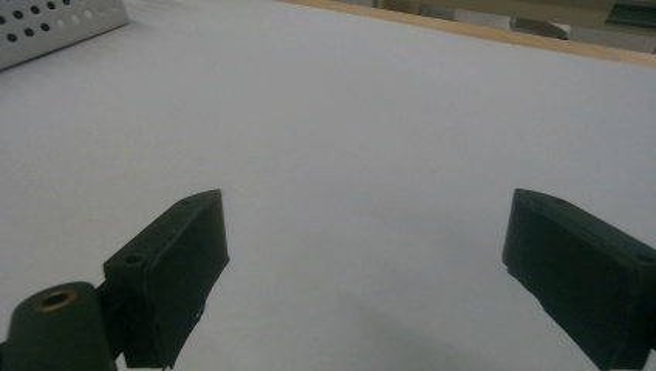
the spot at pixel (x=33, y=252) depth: 6.7 inches
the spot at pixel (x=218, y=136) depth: 9.3 inches
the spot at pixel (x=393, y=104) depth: 10.3 inches
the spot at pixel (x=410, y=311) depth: 5.7 inches
